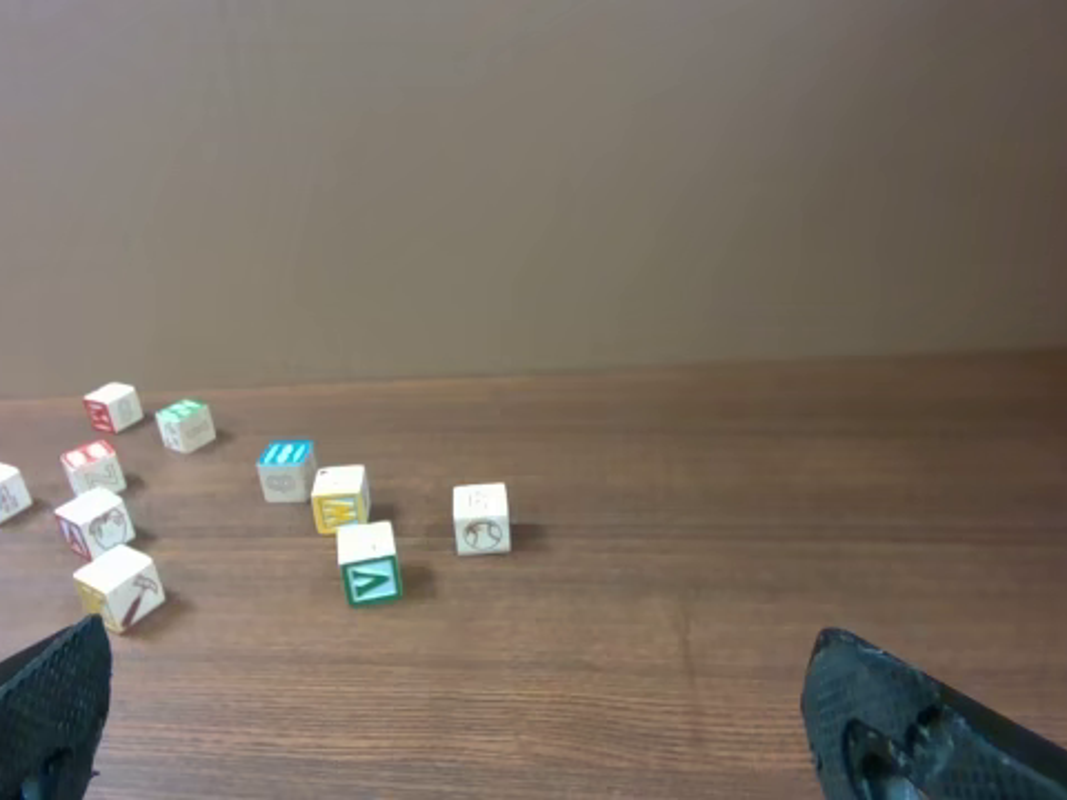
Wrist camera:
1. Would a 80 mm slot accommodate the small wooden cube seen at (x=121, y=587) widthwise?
yes
